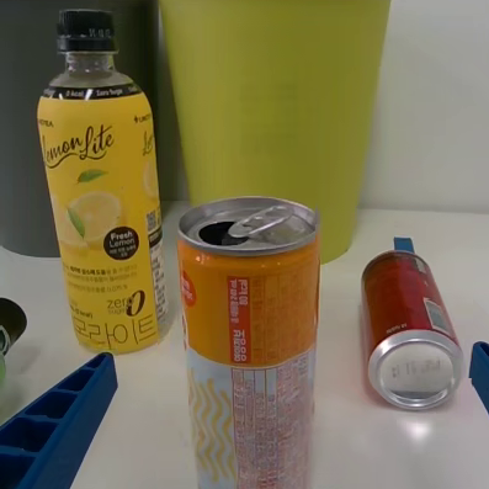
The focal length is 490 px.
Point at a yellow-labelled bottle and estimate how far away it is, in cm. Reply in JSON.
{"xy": [102, 184], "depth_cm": 27.0}
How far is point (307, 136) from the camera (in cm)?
38.0
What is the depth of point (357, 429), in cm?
25.8
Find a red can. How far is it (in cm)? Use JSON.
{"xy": [407, 329], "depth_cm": 25.6}
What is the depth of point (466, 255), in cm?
46.3
